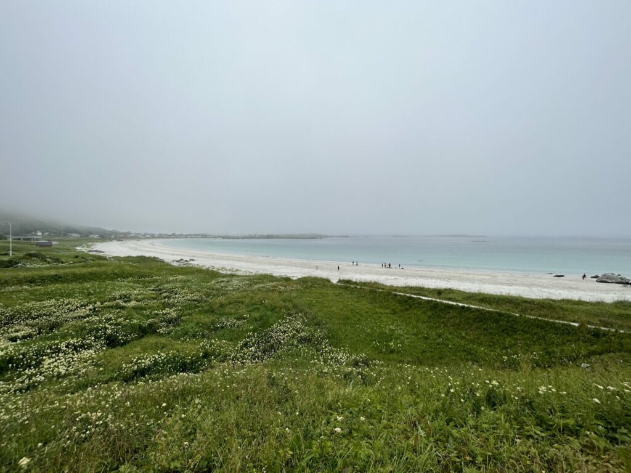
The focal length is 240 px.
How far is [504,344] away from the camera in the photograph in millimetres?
16688

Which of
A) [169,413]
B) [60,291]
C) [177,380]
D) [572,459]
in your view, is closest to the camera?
[572,459]

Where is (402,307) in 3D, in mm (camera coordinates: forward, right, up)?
(24156, 8773, -7149)

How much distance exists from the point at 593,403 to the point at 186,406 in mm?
10130

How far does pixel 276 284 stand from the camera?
3394cm

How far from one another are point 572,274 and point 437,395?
88.9 meters

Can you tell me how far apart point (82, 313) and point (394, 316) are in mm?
25484

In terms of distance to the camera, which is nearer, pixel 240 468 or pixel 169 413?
pixel 240 468

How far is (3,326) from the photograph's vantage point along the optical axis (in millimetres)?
16266

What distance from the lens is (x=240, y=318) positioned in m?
20.3

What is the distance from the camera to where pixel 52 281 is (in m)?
29.8

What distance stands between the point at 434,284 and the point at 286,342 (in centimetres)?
4059

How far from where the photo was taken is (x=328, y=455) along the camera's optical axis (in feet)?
14.5

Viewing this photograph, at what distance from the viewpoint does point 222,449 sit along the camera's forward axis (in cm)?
454

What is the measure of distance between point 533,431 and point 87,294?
32.8m

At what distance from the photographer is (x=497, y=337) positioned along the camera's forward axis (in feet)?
57.6

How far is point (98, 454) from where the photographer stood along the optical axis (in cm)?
428

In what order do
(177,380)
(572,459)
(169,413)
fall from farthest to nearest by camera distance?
(177,380), (169,413), (572,459)

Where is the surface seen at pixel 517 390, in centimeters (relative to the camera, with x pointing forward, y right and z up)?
(639, 541, -414)

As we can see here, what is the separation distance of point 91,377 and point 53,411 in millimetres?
5692

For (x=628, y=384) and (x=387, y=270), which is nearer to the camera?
(x=628, y=384)

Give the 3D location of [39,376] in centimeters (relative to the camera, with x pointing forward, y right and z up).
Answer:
(1022, -1182, -601)

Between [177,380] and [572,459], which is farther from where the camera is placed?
[177,380]
